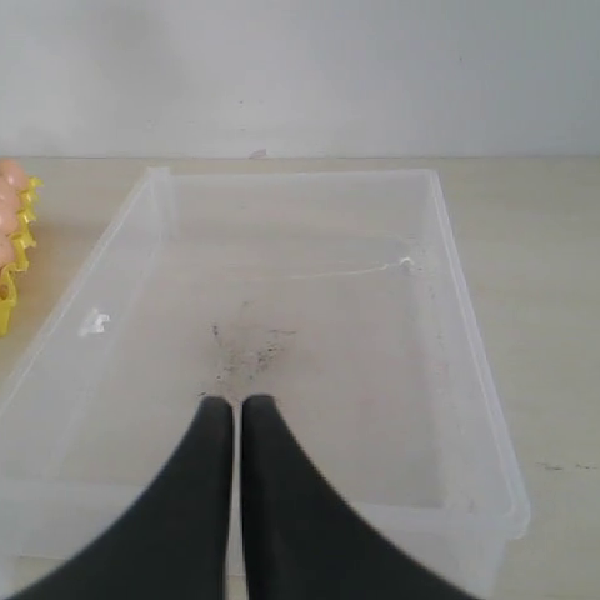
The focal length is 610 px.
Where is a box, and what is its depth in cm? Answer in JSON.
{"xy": [311, 290], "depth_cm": 47.3}
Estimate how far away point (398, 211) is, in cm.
52.4
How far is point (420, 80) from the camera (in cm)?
60.6
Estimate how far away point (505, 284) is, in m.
0.454
